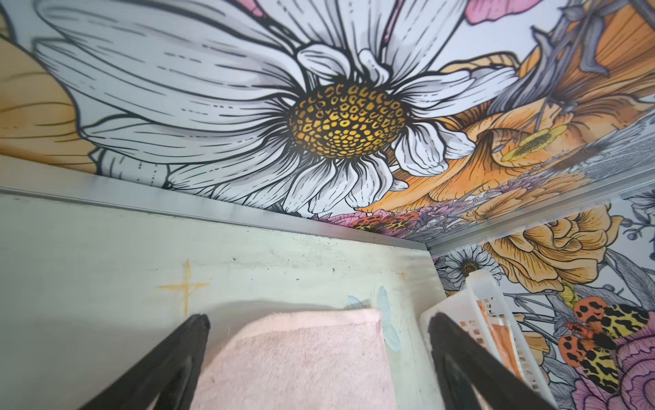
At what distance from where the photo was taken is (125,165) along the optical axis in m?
0.177

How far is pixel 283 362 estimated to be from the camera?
0.199 metres

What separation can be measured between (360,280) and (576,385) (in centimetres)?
51.9

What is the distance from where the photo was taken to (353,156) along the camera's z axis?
0.747 feet

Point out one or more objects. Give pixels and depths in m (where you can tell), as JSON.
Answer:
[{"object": "pink towel", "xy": [301, 354], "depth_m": 0.213}, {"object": "white basket", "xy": [485, 295]}]

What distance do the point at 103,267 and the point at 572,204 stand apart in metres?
0.741

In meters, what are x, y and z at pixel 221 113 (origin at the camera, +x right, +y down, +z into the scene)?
(-0.066, -0.053, 0.156)

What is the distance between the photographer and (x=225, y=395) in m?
0.160

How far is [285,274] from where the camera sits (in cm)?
23.9

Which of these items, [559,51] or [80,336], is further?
[559,51]

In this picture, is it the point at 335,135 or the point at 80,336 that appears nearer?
the point at 80,336

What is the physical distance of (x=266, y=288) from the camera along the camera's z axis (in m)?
0.217

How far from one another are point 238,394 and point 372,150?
21.7cm

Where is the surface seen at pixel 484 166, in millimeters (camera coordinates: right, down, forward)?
(221, -38, 307)

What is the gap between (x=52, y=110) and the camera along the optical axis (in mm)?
131

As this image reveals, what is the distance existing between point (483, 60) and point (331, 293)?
0.821 feet

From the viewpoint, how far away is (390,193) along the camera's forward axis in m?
0.321
